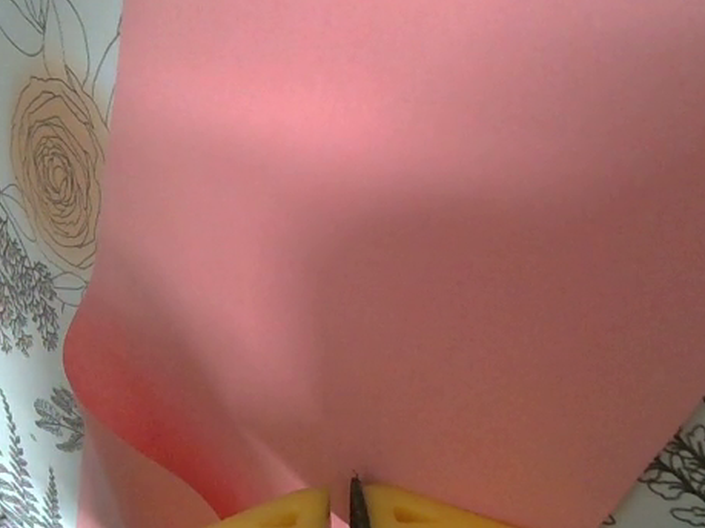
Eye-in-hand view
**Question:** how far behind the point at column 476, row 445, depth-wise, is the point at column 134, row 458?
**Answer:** 5.5 cm.

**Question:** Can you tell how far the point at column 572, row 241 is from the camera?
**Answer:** 6.4 cm.

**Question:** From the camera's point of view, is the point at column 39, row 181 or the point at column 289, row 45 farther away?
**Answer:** The point at column 39, row 181.

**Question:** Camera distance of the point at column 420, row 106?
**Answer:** 7.1 cm.

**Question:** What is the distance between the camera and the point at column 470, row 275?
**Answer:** 7.2 cm.

